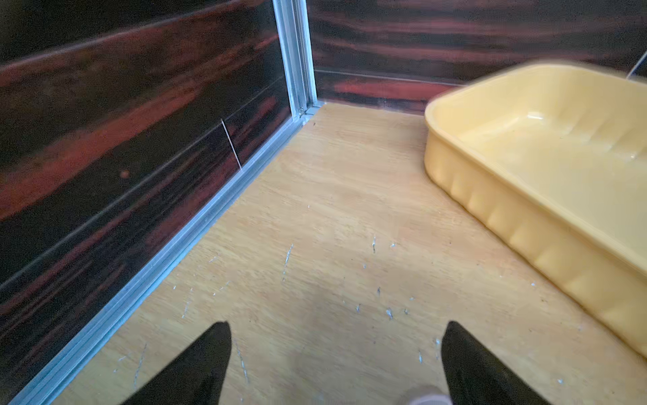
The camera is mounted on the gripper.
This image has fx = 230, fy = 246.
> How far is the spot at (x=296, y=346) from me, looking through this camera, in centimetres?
17.3 cm
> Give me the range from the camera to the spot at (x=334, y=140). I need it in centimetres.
35.8 cm
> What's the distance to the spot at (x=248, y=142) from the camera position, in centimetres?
38.1 cm
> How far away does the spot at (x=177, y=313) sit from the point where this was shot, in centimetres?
20.1 cm
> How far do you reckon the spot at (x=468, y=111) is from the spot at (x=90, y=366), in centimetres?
45.0 cm
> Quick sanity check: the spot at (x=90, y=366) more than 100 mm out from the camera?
yep
